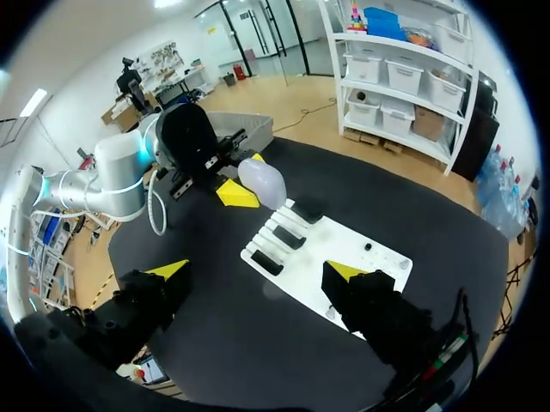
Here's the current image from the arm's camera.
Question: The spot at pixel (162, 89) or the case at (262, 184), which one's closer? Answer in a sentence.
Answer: The case at (262, 184) is nearer.

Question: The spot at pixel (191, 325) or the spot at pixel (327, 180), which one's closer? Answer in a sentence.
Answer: The spot at pixel (191, 325) is nearer.

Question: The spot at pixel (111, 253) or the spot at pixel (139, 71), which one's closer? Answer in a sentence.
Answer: The spot at pixel (111, 253) is nearer.

